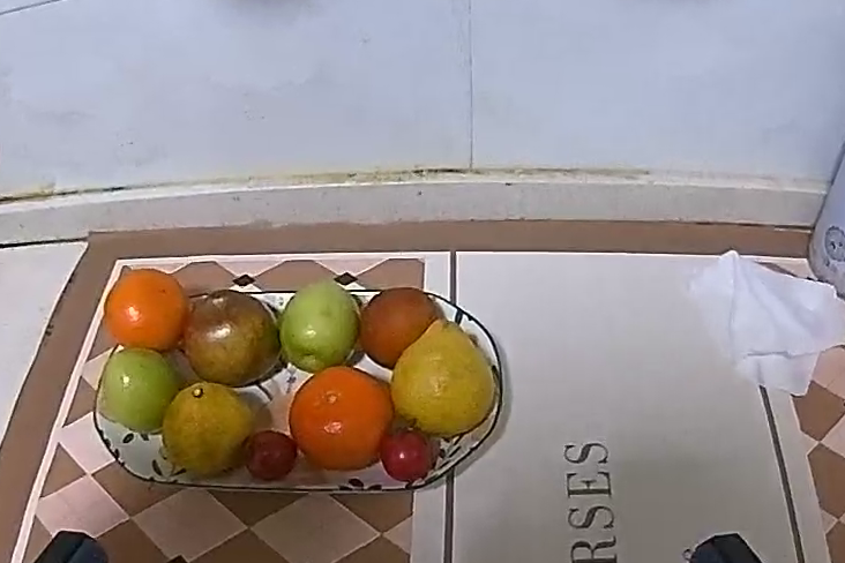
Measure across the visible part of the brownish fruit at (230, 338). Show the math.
Actual size ≈ 6.4 cm
Edges: (182, 338), (278, 338)
Size in the image = 278 - 182 = 96 px
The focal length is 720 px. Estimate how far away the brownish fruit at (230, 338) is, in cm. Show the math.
Depth = focal length × actual size / size in the image = 720 × 6.4 / 96 = 48.0 cm
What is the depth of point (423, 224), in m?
0.59
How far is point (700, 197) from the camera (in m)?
0.55
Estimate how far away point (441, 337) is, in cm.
42.2
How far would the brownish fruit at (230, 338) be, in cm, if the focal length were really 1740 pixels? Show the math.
Depth = focal length × actual size / size in the image = 1740 × 6.4 / 96 = 116.0 cm
